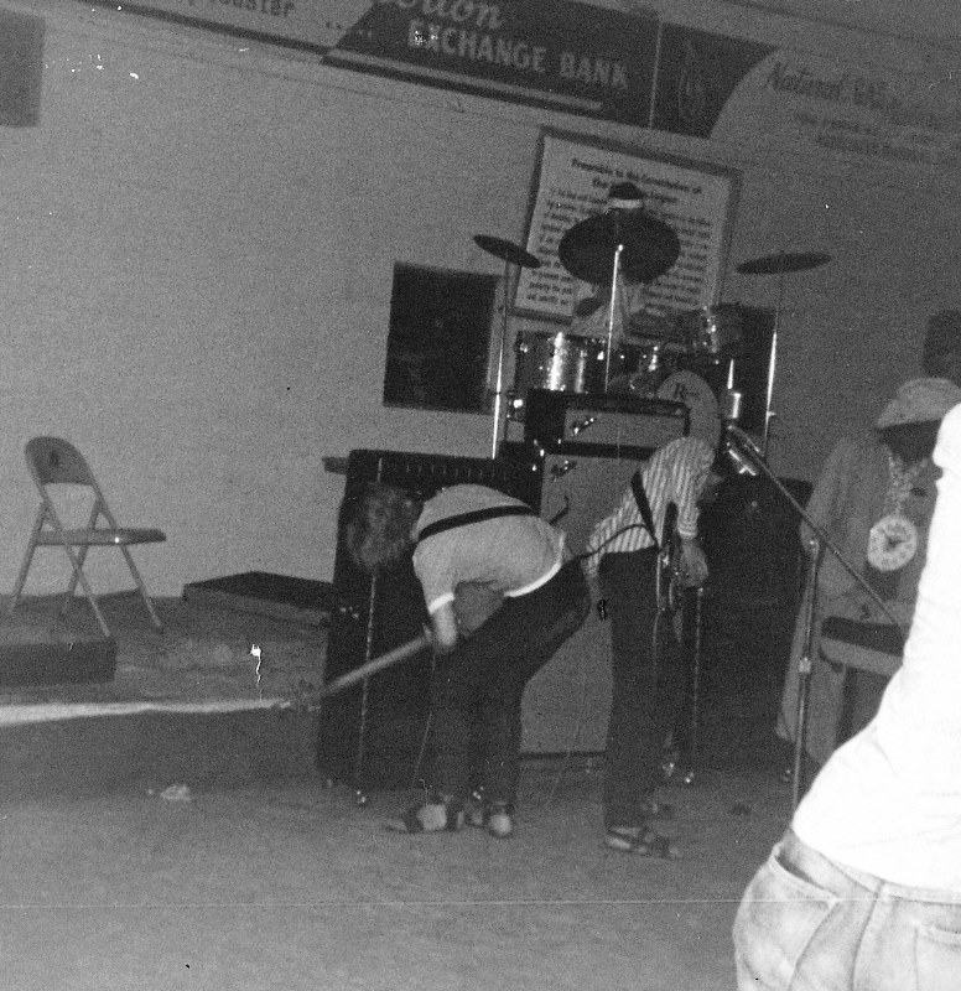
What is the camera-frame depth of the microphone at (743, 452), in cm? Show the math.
Edges: (734, 424), (738, 475)
True size parallel to the image plane ≈ 16.9 cm
Size in the image = sqrt((738 - 734)^2 + (475 - 424)^2) = 51 px
Focal length ≈ 1640 px
Depth = focal length * true size / size in the image = 1640 * 16.9 / 51 = 543.5 cm
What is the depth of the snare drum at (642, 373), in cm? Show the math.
Edges: (613, 369), (675, 369)
True size parallel to the image plane ≈ 27.4 cm
Size in the image = 675 - 613 = 62 px
Depth = focal length * true size / size in the image = 1640 * 27.4 / 62 = 724.8 cm
